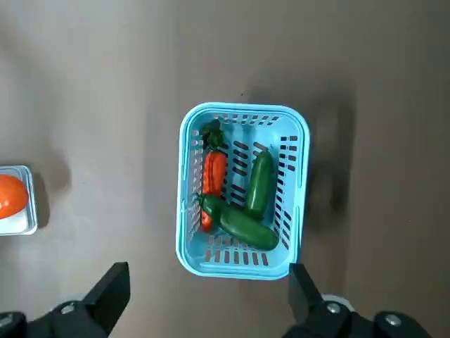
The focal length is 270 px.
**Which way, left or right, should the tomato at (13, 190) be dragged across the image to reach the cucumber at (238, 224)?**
right

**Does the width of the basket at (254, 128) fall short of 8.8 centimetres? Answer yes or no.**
no

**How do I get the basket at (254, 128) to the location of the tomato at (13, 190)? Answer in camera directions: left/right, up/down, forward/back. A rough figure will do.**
left by 46 centimetres, down by 12 centimetres, back by 6 centimetres

